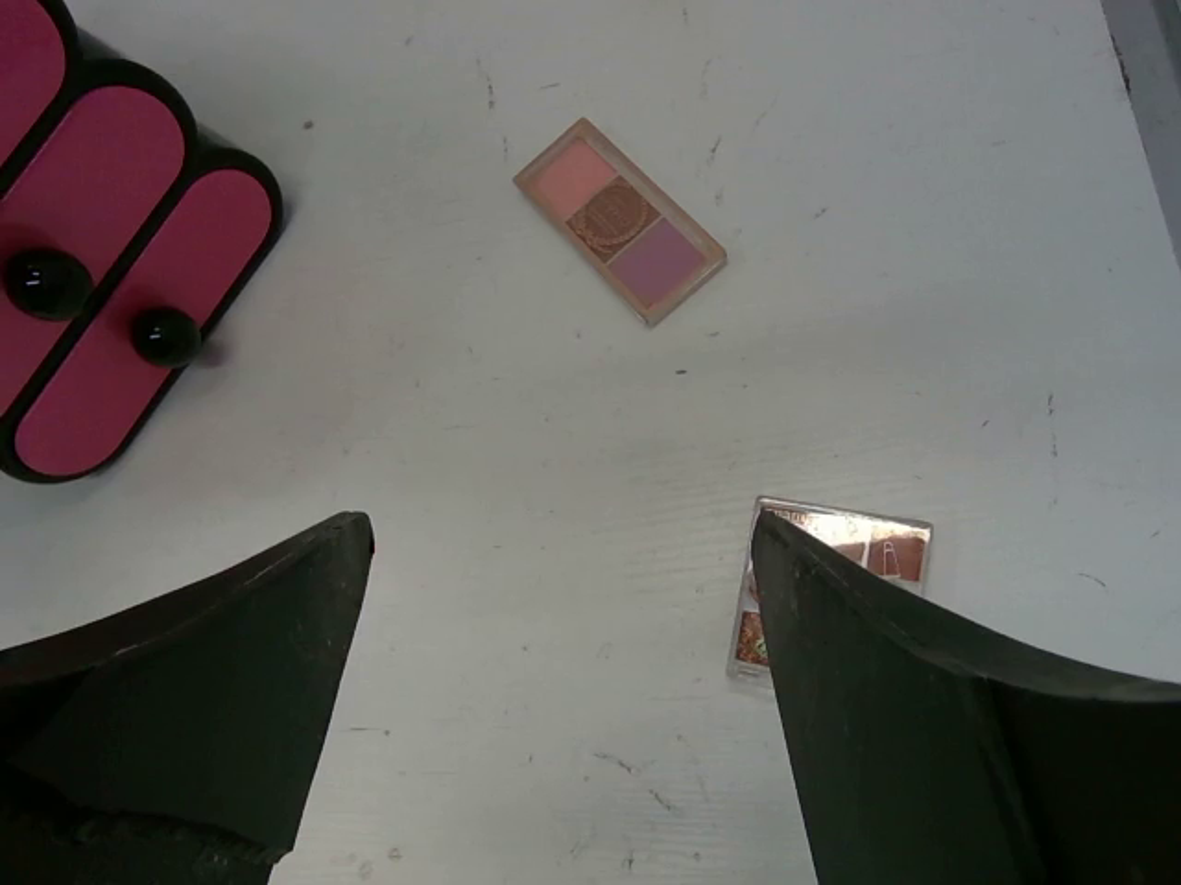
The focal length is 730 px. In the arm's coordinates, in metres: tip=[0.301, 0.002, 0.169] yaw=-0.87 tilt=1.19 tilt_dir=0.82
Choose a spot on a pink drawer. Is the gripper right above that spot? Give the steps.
Pink drawer: at (87, 410)
Where the gripper would land: (682, 598)
Offset right in the image ≈ -0.285 m
Offset up in the image ≈ 0.093 m
Image right, in the arm's axes = (cos(yaw), sin(yaw)) = (cos(-0.87), sin(-0.87)) = (0.645, -0.764)
Image up, in the arm's axes = (-sin(yaw), cos(yaw)) = (0.764, 0.645)
Move = offset right × image right + offset up × image up = -0.285 × (0.645, -0.764) + 0.093 × (0.764, 0.645) = (-0.113, 0.278) m
New position = tip + move = (0.301, 0.002) + (-0.113, 0.278) = (0.188, 0.280) m
Distance to move = √((-0.113)² + 0.278²) = 0.300 m
Lined up (within 0.02 m)? 0.300 ≥ 0.02, so no
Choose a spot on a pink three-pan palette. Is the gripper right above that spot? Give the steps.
Pink three-pan palette: at (646, 247)
Where the gripper would land: (682, 598)
Offset right in the image ≈ -0.010 m
Offset up in the image ≈ 0.155 m
Image right, in the arm's axes = (cos(yaw), sin(yaw)) = (cos(-0.87), sin(-0.87)) = (0.645, -0.764)
Image up, in the arm's axes = (-sin(yaw), cos(yaw)) = (0.764, 0.645)
Move = offset right × image right + offset up × image up = -0.010 × (0.645, -0.764) + 0.155 × (0.764, 0.645) = (0.112, 0.108) m
New position = tip + move = (0.301, 0.002) + (0.112, 0.108) = (0.413, 0.110) m
Distance to move = √(0.112² + 0.108²) = 0.156 m
Lined up (within 0.02 m)? 0.156 ≥ 0.02, so no
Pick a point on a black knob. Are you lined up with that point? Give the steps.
Black knob: at (47, 281)
Where the gripper would land: (682, 598)
Offset right in the image ≈ -0.240 m
Offset up in the image ≈ 0.122 m
Image right, in the arm's axes = (cos(yaw), sin(yaw)) = (cos(-0.87), sin(-0.87)) = (0.645, -0.764)
Image up, in the arm's axes = (-sin(yaw), cos(yaw)) = (0.764, 0.645)
Move = offset right × image right + offset up × image up = -0.240 × (0.645, -0.764) + 0.122 × (0.764, 0.645) = (-0.062, 0.262) m
New position = tip + move = (0.301, 0.002) + (-0.062, 0.262) = (0.239, 0.264) m
Distance to move = √((-0.062)² + 0.262²) = 0.269 m
Lined up (within 0.02 m)? 0.269 ≥ 0.02, so no
